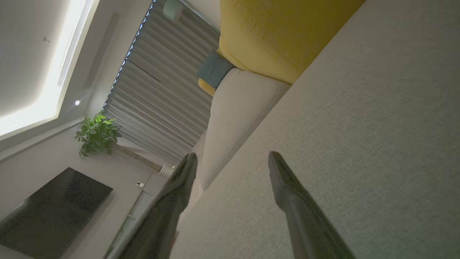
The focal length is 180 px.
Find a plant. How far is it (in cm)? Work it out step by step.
Position in the image: (97, 134)
Edges: (92, 117), (103, 152)
Apparent span = √((103 - 92)² + (152 - 117)²) = 37 px
Actual span ≈ 67.4 cm
Distance from the camera = focal length · actual span / apparent span = 180 · 67.4 / 37 = 327.9 cm
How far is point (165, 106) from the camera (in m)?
3.823
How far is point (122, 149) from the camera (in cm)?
347.3
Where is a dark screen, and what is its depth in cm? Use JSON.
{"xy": [54, 208], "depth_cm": 208.3}
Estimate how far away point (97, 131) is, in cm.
309.0
